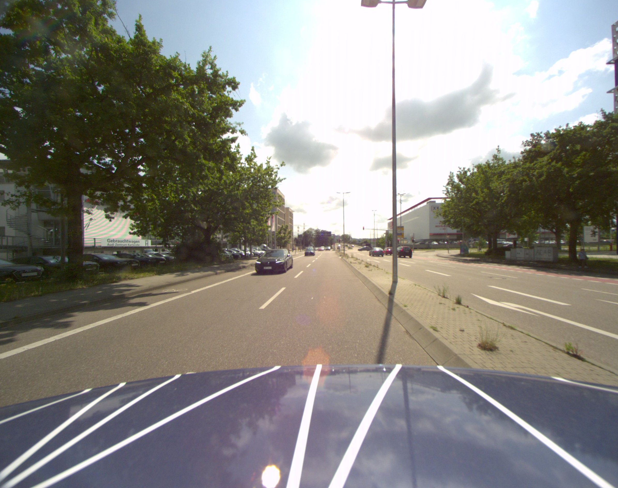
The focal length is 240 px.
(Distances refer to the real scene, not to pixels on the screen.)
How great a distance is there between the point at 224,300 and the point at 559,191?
26.2 m

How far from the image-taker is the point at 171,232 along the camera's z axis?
20660 millimetres

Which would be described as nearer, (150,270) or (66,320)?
(66,320)

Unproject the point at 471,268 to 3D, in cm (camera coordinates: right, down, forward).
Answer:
(1223, 188, 1705)

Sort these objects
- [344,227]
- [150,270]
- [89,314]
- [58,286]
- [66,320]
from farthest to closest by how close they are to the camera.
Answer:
[344,227], [150,270], [58,286], [89,314], [66,320]

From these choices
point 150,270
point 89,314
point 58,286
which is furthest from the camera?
point 150,270

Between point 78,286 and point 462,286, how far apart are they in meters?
15.1

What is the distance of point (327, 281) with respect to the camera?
1074 centimetres

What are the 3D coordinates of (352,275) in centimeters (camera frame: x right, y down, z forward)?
(234, 169, 1241)

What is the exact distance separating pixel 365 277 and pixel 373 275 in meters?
0.53

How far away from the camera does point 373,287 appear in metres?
8.07

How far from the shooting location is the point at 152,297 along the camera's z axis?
875cm

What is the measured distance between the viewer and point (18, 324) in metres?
5.70

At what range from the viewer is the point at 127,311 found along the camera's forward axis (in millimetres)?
6855

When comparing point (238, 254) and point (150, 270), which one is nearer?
point (150, 270)

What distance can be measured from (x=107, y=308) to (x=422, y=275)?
1344 centimetres

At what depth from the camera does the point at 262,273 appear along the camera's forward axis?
15.0m

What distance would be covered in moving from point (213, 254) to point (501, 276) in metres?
21.9

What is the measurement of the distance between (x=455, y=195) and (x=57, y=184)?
40.4 meters

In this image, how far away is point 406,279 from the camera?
10.7m

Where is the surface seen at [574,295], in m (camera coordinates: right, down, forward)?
(9.25, 1.79, 7.74)

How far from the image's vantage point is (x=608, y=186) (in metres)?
15.3

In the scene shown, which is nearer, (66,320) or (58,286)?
(66,320)
